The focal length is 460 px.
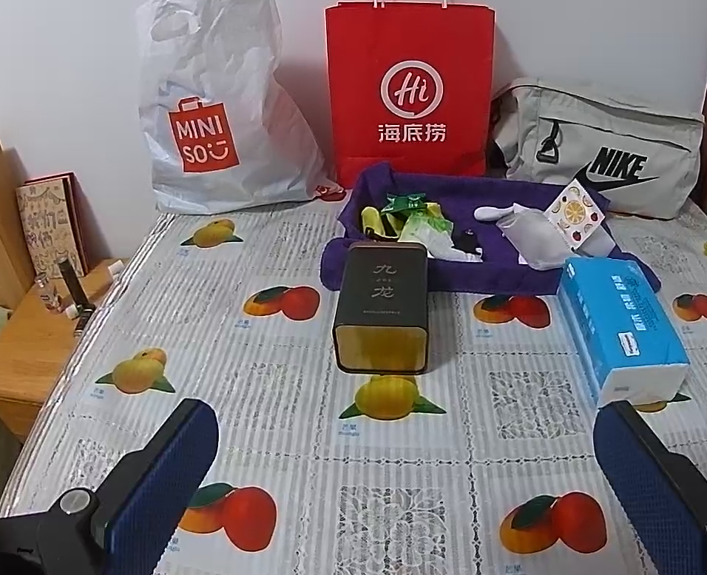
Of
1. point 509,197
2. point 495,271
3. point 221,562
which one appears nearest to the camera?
point 221,562

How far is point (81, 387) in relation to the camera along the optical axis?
15.65 inches

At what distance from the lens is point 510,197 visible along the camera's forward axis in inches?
24.20

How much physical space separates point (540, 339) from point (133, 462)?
1.368ft

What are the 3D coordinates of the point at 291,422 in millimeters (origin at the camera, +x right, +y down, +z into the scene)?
(-53, 113, 367)

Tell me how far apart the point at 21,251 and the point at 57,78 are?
14.86 inches

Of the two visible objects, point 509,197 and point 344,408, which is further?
point 509,197

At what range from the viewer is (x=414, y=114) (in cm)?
59.8

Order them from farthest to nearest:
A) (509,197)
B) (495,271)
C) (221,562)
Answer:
(509,197)
(495,271)
(221,562)

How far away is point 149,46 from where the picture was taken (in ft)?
1.528

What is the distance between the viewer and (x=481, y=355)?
41.7cm

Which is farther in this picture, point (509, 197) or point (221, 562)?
point (509, 197)

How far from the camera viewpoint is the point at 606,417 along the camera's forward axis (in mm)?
98

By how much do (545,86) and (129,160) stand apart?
732mm

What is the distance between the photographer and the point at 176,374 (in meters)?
0.415

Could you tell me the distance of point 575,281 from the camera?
1.344 feet

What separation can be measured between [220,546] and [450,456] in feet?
0.628

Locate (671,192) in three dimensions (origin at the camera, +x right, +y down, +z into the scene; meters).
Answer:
(0.491, -0.147, 0.569)

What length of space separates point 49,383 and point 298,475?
54.6 centimetres

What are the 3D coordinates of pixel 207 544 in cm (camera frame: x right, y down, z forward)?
(-11.2, 18.8, 28.4)

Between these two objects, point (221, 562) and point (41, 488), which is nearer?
point (221, 562)

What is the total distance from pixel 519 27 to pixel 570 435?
2.026 feet

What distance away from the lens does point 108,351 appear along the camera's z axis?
0.435 m
